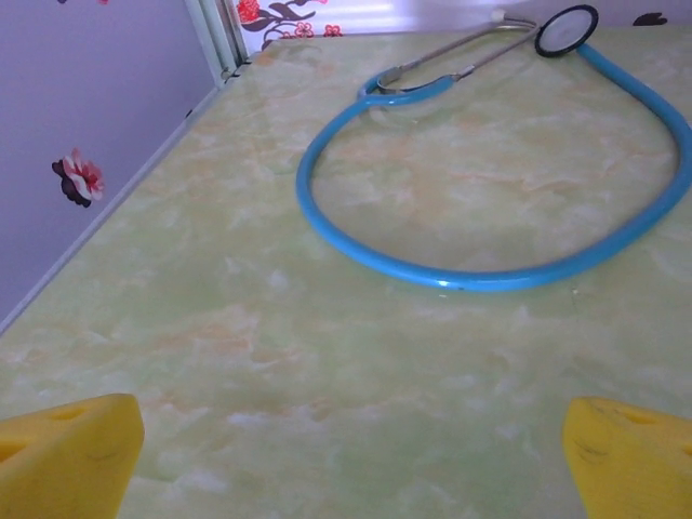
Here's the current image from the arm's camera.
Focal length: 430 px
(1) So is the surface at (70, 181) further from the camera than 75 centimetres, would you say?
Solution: no
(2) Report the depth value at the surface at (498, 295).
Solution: About 19.0 centimetres.
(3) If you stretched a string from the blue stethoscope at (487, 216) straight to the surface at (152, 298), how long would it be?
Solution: It's about 17.9 centimetres.
